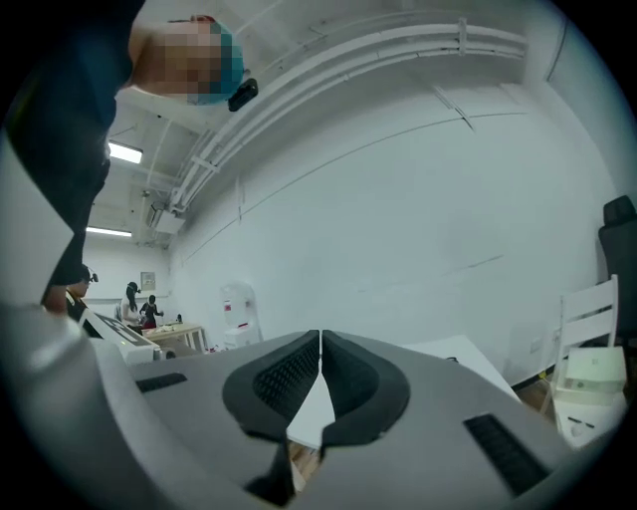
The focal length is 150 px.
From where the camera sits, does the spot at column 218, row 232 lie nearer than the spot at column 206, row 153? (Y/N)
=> N
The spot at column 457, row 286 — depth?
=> about 0.73 m
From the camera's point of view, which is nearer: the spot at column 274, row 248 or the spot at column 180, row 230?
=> the spot at column 274, row 248
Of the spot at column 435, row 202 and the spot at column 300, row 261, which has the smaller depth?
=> the spot at column 435, row 202
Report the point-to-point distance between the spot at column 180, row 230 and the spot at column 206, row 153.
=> about 2.97 m
